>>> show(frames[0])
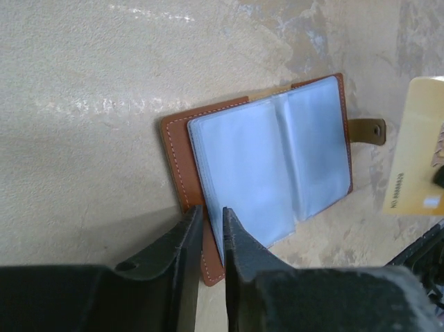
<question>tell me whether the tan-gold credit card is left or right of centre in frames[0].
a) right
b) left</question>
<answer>a)</answer>
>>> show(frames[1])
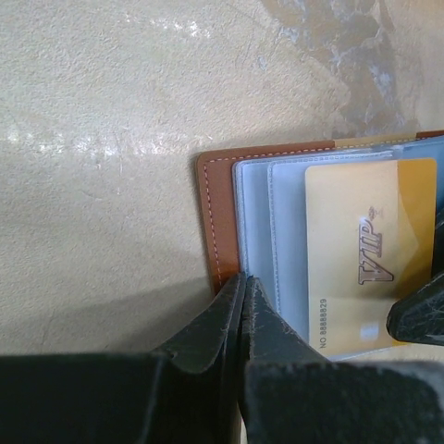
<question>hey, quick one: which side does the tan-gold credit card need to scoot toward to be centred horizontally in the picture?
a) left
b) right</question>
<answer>a)</answer>
